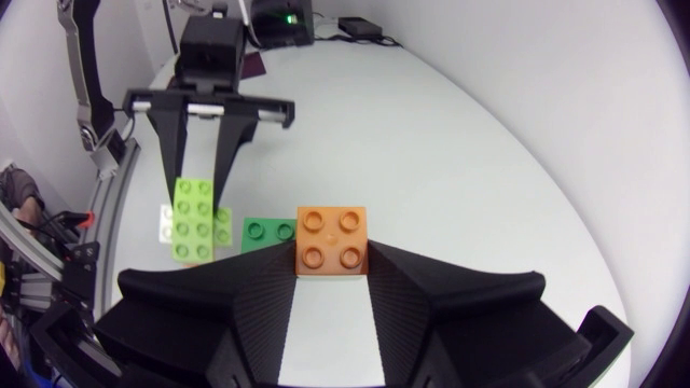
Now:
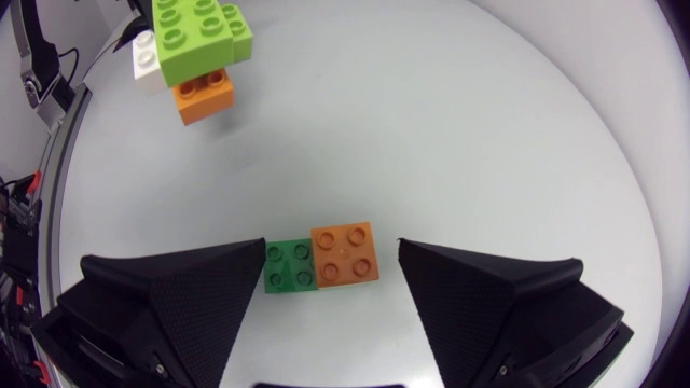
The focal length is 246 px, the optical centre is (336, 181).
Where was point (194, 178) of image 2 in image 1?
hidden
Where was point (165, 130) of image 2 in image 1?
hidden
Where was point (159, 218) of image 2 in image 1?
hidden
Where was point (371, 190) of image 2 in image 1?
[361, 299]
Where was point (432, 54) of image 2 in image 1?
[430, 184]
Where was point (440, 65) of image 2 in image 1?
[433, 196]
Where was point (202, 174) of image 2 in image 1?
hidden
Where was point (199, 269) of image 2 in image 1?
on the gripper
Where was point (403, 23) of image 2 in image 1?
[413, 146]
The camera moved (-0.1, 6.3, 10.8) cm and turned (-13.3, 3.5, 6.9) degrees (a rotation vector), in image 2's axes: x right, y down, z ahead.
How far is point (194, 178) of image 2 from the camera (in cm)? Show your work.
Same point in image 1: hidden, so can't triangulate
Depth by eye ≈ 18.5 cm
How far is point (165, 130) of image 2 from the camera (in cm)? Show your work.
Same point in image 1: hidden, so can't triangulate
Depth by eye ≈ 21.3 cm
